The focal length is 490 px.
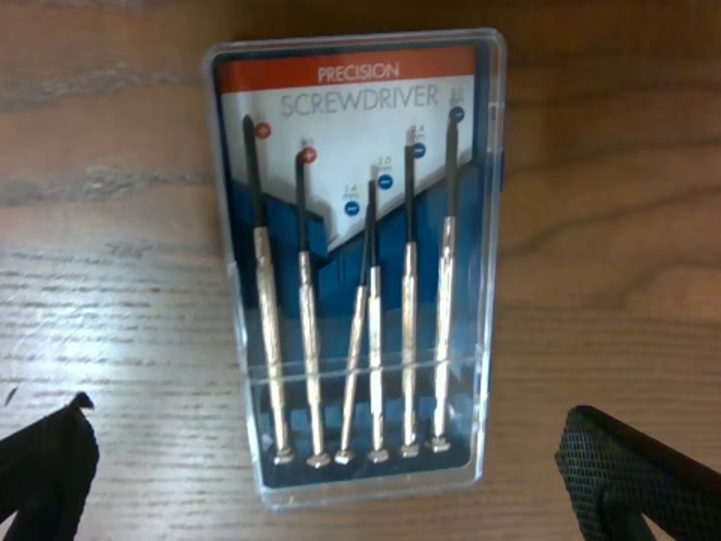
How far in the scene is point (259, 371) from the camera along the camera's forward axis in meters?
0.135

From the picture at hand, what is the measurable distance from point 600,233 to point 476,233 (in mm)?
41

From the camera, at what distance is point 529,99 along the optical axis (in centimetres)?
13.3

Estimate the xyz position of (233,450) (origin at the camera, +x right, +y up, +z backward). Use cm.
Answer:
(-4.1, -5.8, -15.5)

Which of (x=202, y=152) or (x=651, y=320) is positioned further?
(x=651, y=320)

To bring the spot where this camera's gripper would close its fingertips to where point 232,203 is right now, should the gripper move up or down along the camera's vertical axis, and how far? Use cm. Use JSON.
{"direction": "up", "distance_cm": 5.1}

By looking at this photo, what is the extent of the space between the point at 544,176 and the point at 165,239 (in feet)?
0.351

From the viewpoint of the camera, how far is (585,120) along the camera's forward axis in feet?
0.450

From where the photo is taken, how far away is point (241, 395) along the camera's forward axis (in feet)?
0.490

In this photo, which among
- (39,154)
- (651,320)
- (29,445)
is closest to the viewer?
(29,445)

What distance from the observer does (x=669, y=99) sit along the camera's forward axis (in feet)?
0.457

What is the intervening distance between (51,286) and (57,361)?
24 millimetres

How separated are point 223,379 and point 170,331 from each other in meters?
0.022

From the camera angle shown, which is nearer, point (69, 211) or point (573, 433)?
point (573, 433)

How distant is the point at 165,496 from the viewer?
0.157 m

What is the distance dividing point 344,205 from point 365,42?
3.9 cm

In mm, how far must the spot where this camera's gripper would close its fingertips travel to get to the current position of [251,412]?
51

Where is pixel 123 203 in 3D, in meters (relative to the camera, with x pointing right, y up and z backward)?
(-0.063, 0.018, -0.125)

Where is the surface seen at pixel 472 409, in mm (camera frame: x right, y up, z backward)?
(34, -43, -153)

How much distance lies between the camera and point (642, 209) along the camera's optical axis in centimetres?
14.9

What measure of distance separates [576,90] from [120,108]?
0.119 metres

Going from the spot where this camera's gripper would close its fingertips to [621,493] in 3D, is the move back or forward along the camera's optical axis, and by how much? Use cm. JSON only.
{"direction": "back", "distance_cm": 1.7}

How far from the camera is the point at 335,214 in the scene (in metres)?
0.127

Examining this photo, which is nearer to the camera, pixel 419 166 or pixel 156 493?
pixel 419 166

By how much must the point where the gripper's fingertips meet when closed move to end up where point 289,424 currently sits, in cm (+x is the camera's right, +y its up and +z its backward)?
(-1.4, -1.1, -4.8)

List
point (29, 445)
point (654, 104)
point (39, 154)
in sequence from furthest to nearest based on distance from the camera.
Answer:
point (654, 104) → point (39, 154) → point (29, 445)

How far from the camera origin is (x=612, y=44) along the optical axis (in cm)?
13.2
